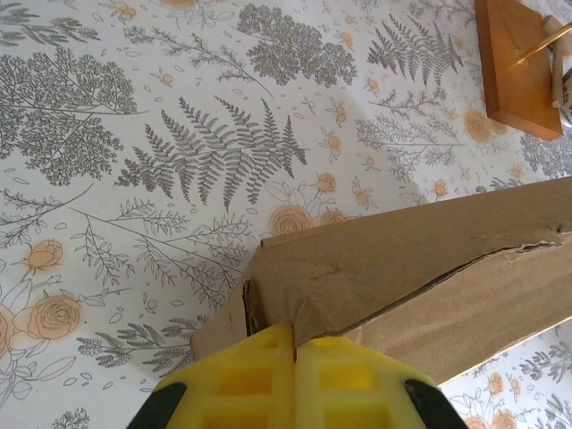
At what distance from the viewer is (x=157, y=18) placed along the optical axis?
0.295 metres

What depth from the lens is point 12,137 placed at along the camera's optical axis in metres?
0.231

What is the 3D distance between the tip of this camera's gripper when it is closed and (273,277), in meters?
0.021

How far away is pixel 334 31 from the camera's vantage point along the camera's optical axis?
373 mm

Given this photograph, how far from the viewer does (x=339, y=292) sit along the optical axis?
0.094 m

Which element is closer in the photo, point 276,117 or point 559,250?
point 559,250

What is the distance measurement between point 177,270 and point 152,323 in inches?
1.54

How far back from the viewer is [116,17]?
0.281 m

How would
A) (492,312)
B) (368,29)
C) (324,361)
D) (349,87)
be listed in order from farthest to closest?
1. (368,29)
2. (349,87)
3. (492,312)
4. (324,361)

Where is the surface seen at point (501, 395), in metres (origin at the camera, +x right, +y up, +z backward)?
(0.206, -0.175, -0.333)

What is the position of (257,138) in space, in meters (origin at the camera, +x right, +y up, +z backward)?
(-0.027, 0.066, -0.302)

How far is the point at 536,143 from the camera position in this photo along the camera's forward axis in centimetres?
46.7

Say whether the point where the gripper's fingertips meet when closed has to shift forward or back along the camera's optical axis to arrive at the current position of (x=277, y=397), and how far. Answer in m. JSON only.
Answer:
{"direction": "back", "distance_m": 0.034}

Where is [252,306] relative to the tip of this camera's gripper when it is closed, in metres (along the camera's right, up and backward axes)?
(-0.015, 0.002, -0.029)

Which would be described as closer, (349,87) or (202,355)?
(202,355)

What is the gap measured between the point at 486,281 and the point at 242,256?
0.181m

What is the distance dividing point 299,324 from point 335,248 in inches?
1.45

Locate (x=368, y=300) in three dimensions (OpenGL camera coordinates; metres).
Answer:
(0.021, -0.022, -0.091)

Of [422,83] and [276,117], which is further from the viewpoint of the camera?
[422,83]

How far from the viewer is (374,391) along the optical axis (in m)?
0.060

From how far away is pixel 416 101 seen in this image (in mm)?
395

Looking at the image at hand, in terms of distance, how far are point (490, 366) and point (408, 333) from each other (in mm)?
297

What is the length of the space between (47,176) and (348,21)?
0.335m

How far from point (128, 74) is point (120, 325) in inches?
7.47

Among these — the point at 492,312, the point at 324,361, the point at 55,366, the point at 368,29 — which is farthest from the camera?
the point at 368,29

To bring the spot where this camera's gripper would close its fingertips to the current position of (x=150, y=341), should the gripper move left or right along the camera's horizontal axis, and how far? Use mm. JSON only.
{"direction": "left", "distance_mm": 94}

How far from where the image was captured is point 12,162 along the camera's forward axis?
227mm
